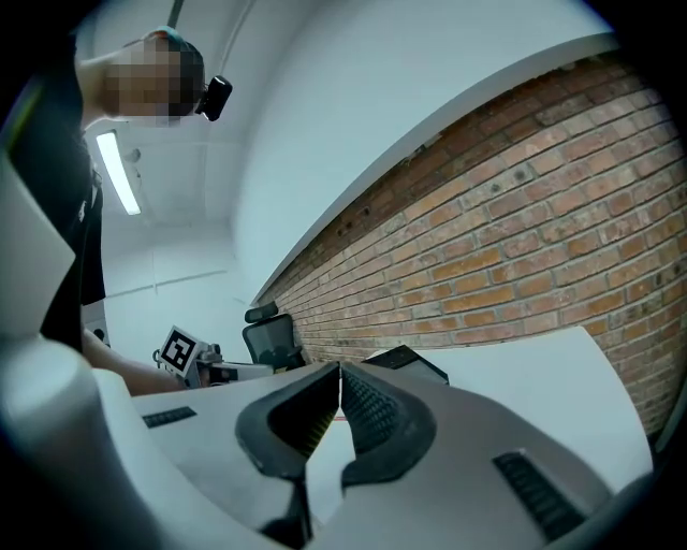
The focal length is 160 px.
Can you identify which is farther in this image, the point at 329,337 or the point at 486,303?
the point at 329,337

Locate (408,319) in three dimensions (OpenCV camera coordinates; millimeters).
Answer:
(252, 162, 614)

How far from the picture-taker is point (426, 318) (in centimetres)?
55.6

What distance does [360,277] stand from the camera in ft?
2.505

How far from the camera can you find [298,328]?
142.7 cm

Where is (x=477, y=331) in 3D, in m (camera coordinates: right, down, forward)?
(0.426, 0.169, 0.427)

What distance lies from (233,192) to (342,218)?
7.550 ft

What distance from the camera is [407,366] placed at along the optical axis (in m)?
0.406

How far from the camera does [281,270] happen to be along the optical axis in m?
1.257

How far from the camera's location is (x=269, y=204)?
104.5 centimetres

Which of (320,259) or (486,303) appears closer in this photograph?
(486,303)

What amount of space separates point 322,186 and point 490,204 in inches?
23.79

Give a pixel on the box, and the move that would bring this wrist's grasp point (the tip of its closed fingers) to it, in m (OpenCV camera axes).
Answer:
(413, 361), offset (0.204, 0.185, 0.312)

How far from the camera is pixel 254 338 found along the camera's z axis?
1365 millimetres

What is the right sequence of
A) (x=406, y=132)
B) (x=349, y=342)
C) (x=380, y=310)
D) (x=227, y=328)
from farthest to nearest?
(x=227, y=328) → (x=349, y=342) → (x=380, y=310) → (x=406, y=132)

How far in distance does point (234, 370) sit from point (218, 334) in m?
2.597

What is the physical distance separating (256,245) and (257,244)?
1.77 inches

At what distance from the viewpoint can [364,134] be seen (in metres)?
0.430
